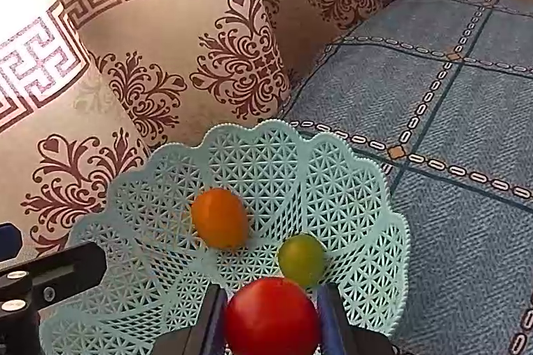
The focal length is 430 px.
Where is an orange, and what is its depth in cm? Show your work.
Pixel: (219, 216)
Opposite edges: (210, 189), (229, 248)
Size in pixels = sqrt((229 - 210)^2 + (248 - 189)^2) = 62 px
Physical size: about 4.1 cm
Depth = focal length * physical size / size in pixels = 430 * 4.1 / 62 = 28.4 cm
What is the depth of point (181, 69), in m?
0.386
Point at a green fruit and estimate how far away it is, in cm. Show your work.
Pixel: (301, 257)
Opposite edges: (280, 246), (324, 271)
Size in pixels = sqrt((324 - 280)^2 + (271 - 246)^2) = 51 px
Physical size: about 2.9 cm
Depth = focal length * physical size / size in pixels = 430 * 2.9 / 51 = 24.5 cm
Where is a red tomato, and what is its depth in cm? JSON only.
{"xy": [270, 317], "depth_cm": 10.9}
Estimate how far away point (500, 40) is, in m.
0.354
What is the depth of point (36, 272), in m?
0.136
